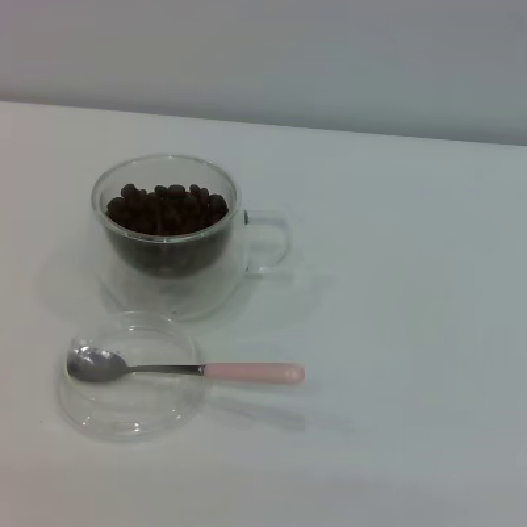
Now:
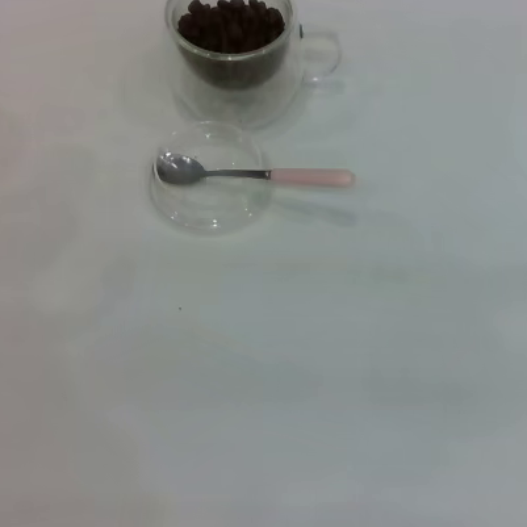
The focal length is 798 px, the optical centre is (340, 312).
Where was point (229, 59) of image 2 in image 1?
[164, 242]
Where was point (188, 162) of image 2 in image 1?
[108, 357]
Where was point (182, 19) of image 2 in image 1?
[111, 202]
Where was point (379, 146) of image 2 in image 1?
[332, 340]
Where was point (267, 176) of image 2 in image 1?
[200, 372]
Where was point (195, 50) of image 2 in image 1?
[125, 233]
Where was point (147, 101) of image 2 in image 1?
[67, 290]
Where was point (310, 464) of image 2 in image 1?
out of view
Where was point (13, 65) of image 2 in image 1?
out of view
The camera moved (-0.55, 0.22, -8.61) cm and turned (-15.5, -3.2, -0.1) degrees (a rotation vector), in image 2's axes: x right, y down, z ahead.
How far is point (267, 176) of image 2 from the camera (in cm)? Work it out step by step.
In image 1: (200, 372)
Lens distortion: small
With the camera's turn undone = (200, 372) rotated by (15.5, 3.2, 0.1) degrees = (244, 154)
Disparity in x = 244 - 267 = -23 px
Pixels from centre = 244 - 340 = -96 px
Depth = (focal length * move right - pixels from centre * move ahead) / disparity = (798 * (-0.55) - (-96) * (-8.61)) / (-23) = (-438.9 - 826.56) / (-23) = -1265.46 / (-23) = 55.0 cm
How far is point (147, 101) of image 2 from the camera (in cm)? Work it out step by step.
In image 1: (67, 290)
Lens distortion: small
With the camera's turn undone = (67, 290) rotated by (15.5, 3.2, 0.1) degrees = (105, 69)
Disparity in x = 105 - 147 = -42 px
Pixels from centre = 105 - 340 = -235 px
Depth = (focal length * move right - pixels from centre * move ahead) / disparity = (798 * (-0.55) - (-235) * (-8.61)) / (-42) = (-438.9 - 2023.35) / (-42) = -2462.25 / (-42) = 58.6 cm
